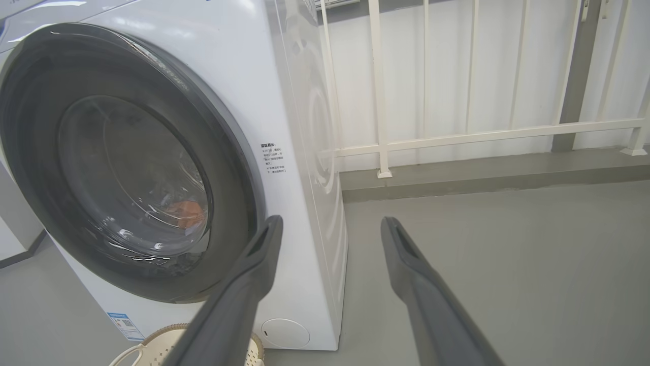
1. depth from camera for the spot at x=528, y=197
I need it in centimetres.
103.1
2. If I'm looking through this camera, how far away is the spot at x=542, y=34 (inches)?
39.7
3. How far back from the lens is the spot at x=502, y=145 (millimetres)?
1268
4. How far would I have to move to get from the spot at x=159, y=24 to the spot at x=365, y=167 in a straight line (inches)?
46.5
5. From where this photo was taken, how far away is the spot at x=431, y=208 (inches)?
42.6
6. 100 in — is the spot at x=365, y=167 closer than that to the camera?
yep
